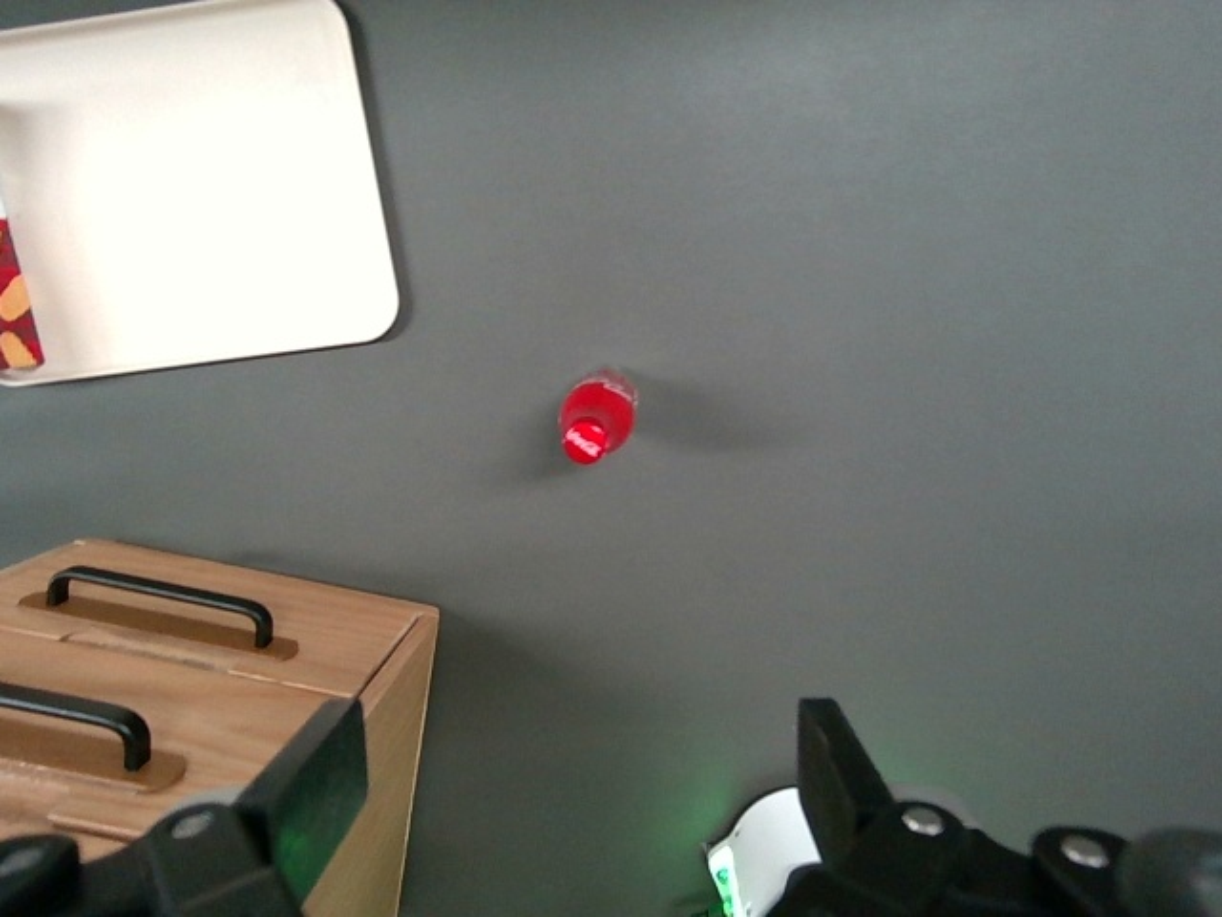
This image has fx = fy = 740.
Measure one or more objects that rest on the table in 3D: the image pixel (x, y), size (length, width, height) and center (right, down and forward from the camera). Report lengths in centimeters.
red bottle: [598, 413]; [4.9, 4.2, 15.8]; [-0.6, -3.9, 53.2] cm

